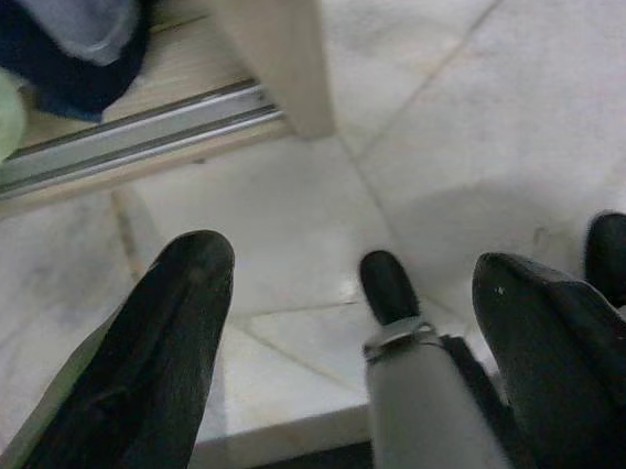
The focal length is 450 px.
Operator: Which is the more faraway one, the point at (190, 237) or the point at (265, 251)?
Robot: the point at (265, 251)
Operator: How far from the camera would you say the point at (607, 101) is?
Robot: 601 millimetres
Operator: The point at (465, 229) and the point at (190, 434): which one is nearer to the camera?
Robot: the point at (190, 434)
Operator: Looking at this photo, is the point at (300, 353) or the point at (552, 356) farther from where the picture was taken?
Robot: the point at (300, 353)
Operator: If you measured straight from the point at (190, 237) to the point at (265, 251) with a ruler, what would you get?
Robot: 567 millimetres
